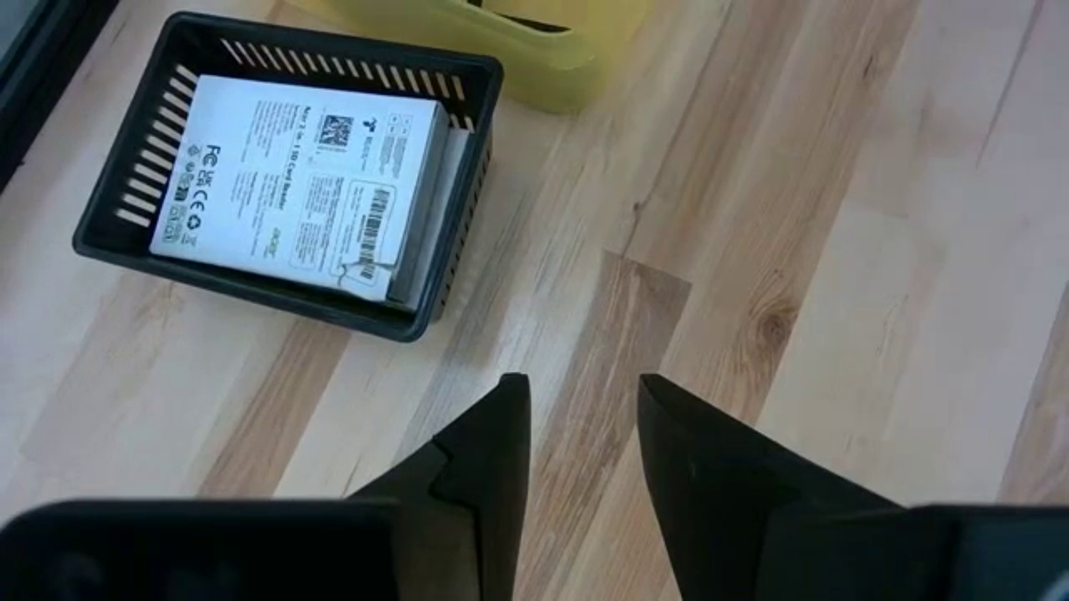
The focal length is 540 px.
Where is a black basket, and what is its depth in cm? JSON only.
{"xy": [460, 199], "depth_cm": 20.4}
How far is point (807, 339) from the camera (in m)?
0.22
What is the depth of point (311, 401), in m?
0.24
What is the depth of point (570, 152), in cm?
25.2
